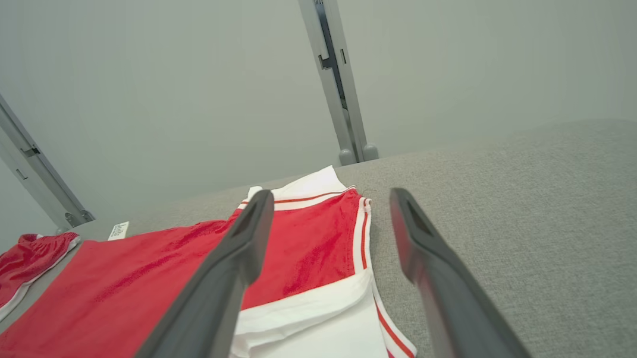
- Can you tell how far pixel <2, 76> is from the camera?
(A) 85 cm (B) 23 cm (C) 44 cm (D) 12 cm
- A
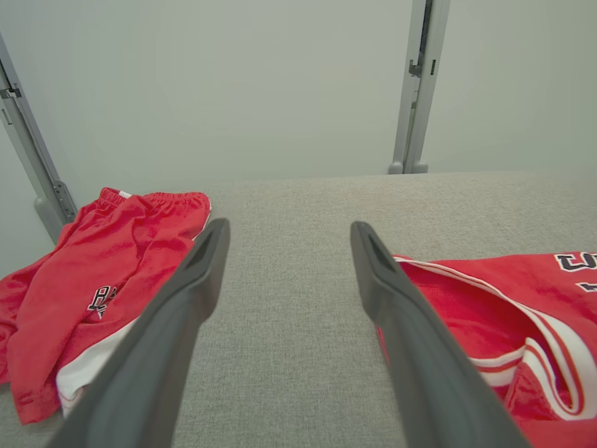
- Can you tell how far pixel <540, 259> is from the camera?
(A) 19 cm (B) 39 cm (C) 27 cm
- C
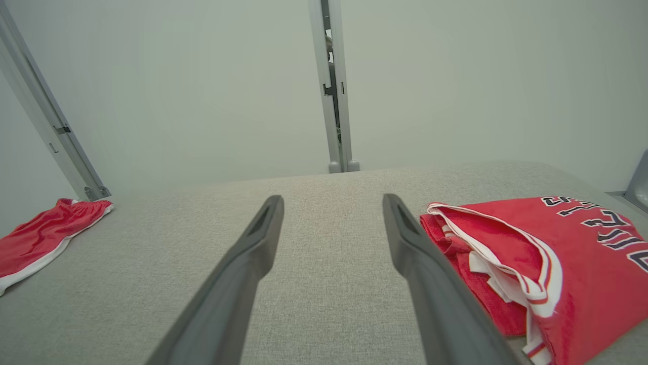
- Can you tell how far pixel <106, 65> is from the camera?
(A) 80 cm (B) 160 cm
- A
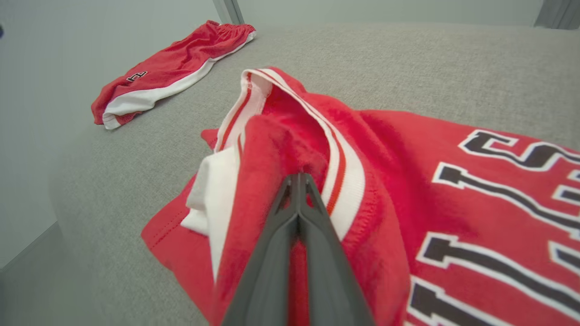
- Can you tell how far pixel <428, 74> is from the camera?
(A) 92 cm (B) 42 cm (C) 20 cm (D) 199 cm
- C
